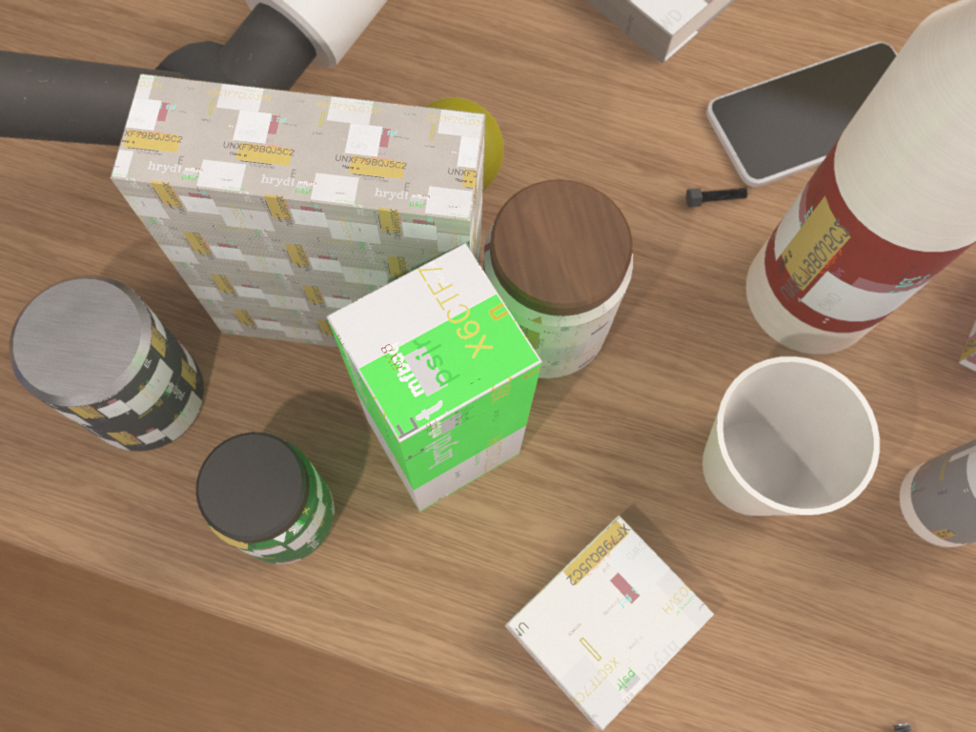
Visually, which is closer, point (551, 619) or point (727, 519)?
point (551, 619)

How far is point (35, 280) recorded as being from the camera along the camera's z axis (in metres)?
0.603

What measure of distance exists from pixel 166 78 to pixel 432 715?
3.558ft

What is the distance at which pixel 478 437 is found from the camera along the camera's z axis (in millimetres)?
464

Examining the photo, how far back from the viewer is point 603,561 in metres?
0.524

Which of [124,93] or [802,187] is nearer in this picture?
[124,93]

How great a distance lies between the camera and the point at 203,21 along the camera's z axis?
67.1cm

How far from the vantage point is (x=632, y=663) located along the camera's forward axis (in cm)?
50.6

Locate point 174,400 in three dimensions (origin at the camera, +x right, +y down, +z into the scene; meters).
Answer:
(-0.183, 0.020, 0.531)

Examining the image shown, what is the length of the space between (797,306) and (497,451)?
0.204 m

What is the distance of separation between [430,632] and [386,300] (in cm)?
22.9

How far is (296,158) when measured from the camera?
0.410 metres

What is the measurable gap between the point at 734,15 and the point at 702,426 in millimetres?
324

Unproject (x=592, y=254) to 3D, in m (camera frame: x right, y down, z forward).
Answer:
(0.056, -0.060, 0.487)

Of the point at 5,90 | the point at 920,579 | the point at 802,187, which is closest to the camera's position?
the point at 5,90

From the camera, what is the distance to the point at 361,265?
18.24 inches

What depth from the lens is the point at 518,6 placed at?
2.238 feet
